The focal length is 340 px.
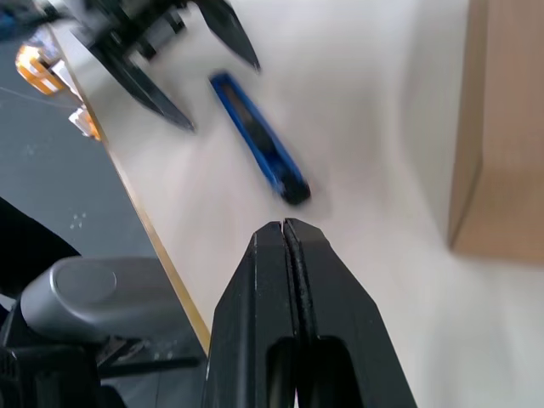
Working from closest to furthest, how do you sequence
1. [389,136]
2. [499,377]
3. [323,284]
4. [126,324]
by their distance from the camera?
1. [323,284]
2. [499,377]
3. [389,136]
4. [126,324]

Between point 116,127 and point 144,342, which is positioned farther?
point 144,342

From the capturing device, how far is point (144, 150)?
0.22m

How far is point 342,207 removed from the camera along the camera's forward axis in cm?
15.6

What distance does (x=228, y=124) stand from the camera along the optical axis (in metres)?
0.20

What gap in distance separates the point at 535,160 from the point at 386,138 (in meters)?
0.08

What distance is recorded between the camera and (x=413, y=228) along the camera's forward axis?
0.464 ft

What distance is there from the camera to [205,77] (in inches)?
9.01

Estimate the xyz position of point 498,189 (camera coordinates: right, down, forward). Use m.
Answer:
(0.067, -0.003, 0.096)

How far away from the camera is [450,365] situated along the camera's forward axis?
0.11m

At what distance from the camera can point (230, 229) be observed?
0.555 ft

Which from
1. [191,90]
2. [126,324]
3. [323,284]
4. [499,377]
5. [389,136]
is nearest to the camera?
[323,284]

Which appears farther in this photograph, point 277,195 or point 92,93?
point 92,93

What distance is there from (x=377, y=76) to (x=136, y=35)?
145 millimetres

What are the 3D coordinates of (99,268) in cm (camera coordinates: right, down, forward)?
(-16.8, 6.7, 33.7)

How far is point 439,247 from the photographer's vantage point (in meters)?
0.13

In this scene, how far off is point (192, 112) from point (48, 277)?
22.0cm

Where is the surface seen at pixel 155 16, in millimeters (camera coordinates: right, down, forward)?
(-67, -113, 203)

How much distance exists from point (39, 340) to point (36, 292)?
42 millimetres

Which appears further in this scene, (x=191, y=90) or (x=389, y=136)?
(x=191, y=90)

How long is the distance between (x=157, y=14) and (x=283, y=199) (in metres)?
0.14

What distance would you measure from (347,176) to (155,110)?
0.13 meters

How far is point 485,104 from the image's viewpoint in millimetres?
99
